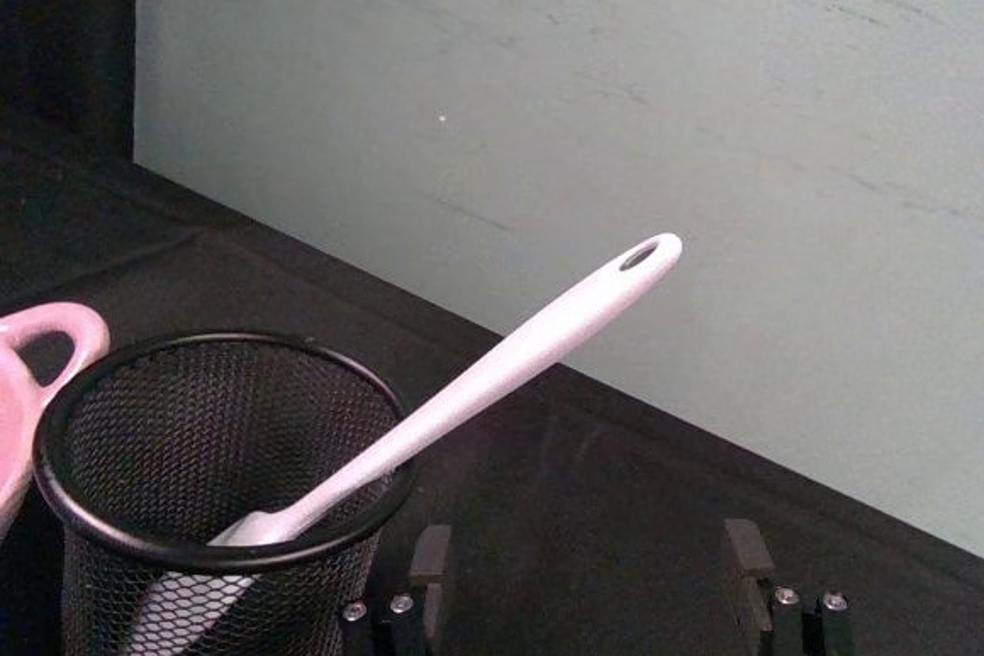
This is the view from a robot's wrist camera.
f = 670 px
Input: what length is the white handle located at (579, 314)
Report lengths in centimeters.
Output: around 12.8 cm
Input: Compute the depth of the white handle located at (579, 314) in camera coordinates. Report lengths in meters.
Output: around 0.159 m
